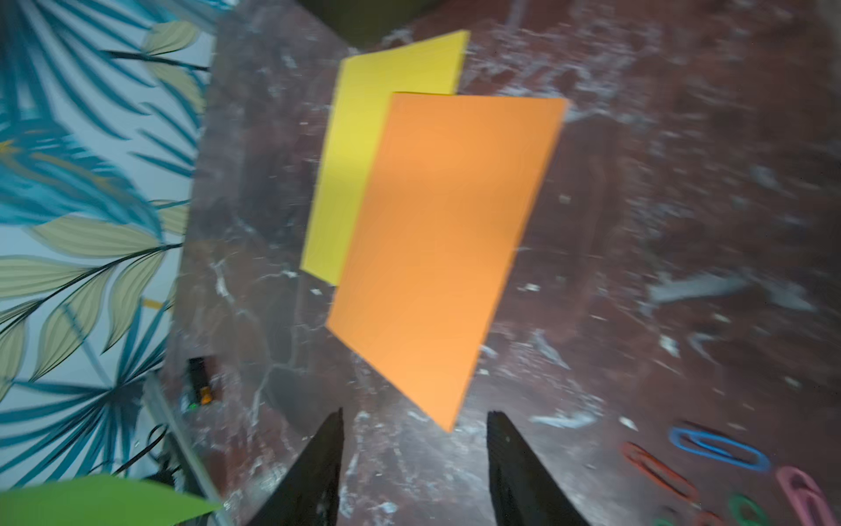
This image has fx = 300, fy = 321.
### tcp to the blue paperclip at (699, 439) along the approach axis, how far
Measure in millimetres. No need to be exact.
21

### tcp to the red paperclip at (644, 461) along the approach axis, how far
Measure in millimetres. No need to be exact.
23

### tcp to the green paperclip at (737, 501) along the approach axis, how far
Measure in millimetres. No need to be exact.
5

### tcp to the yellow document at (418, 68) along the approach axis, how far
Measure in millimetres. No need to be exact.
225

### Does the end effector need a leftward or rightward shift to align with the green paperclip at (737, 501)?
right

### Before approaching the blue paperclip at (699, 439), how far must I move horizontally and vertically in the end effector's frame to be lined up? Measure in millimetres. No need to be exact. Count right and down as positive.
[124, 35]

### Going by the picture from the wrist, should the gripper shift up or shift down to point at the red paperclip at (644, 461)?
down

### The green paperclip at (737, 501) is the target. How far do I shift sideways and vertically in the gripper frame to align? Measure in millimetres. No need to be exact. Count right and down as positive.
[132, 49]

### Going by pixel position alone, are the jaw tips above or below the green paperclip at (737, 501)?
above

